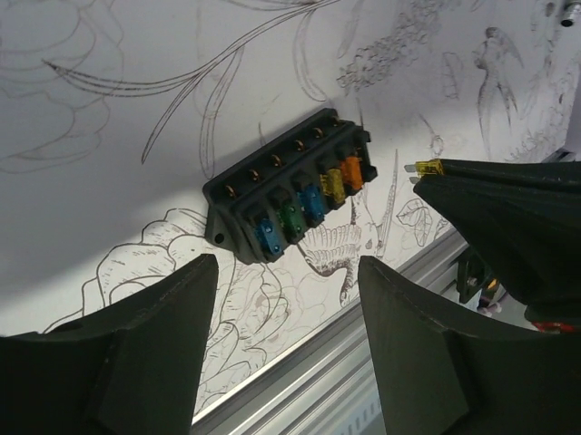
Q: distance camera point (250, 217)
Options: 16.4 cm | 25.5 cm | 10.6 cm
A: 16.4 cm
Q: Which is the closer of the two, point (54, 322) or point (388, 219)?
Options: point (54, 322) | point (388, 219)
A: point (54, 322)
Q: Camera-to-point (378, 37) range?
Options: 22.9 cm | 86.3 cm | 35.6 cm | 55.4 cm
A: 22.9 cm
